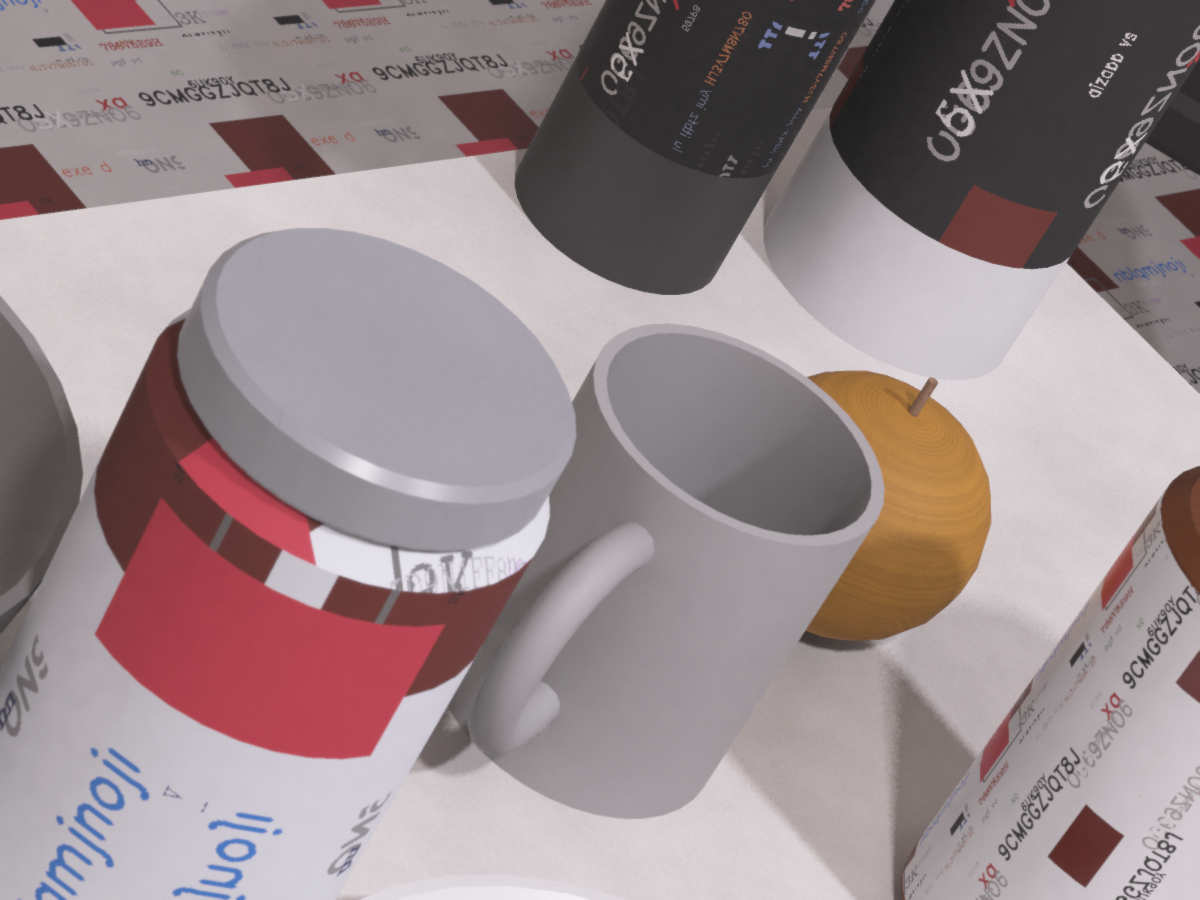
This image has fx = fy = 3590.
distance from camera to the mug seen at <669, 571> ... 0.728 meters
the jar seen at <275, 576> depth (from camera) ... 0.597 meters
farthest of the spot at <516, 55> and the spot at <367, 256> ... the spot at <516, 55>
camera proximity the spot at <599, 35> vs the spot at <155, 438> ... the spot at <155, 438>
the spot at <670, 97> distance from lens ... 0.900 meters
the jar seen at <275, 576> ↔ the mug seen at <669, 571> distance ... 0.148 meters
